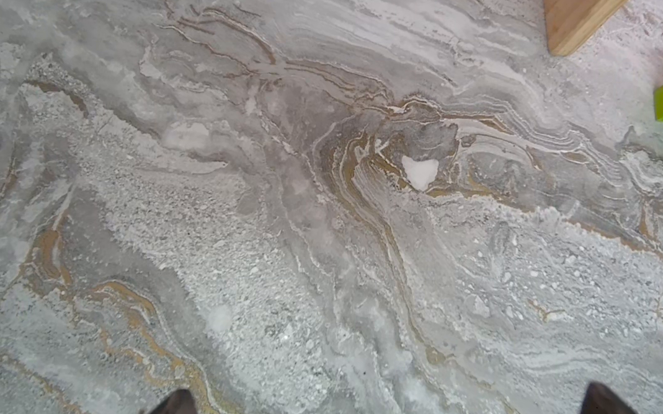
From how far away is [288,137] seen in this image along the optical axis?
237 millimetres

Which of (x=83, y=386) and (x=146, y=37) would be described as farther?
(x=146, y=37)

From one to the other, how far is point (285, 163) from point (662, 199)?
219 millimetres

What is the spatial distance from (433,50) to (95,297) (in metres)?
0.219

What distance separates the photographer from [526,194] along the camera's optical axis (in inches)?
8.86

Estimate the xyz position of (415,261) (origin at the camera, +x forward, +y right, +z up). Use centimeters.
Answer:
(22.4, 4.7, -2.7)

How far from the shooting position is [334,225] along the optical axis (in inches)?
9.01

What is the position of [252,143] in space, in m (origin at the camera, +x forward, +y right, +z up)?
(0.238, -0.042, 0.034)

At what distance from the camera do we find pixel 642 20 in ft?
0.772

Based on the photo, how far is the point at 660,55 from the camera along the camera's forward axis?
231 mm

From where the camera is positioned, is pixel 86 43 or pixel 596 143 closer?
pixel 596 143

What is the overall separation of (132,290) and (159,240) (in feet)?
0.085

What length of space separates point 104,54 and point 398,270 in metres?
0.199

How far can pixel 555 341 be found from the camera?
0.214 m

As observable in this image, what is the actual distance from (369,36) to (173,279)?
16.5 centimetres

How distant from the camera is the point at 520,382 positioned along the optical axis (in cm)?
21.2

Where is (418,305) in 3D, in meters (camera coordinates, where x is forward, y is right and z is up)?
(0.221, 0.047, -0.048)

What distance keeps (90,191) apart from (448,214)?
0.190 meters

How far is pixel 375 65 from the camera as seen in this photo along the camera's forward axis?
0.789 feet

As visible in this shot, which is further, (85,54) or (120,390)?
(85,54)

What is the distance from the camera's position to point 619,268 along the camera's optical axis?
0.709ft
